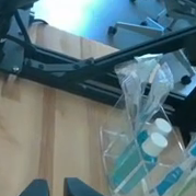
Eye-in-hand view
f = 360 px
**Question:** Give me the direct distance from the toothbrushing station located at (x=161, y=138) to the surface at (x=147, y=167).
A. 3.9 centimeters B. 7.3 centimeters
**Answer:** A

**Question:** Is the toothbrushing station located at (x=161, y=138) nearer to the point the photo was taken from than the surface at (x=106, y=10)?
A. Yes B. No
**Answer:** A

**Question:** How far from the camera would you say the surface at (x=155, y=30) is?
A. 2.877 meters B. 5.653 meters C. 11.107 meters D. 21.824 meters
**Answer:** A

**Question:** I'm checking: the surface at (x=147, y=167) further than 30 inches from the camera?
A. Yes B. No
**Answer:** B

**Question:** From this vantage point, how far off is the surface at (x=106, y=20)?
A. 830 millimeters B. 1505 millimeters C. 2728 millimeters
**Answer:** C

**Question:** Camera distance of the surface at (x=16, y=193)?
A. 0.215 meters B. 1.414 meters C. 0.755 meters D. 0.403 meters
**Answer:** D

